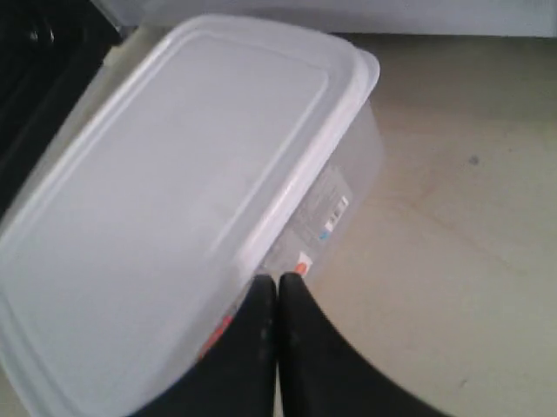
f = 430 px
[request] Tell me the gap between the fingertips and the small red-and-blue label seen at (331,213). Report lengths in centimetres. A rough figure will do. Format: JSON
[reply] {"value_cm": 7}
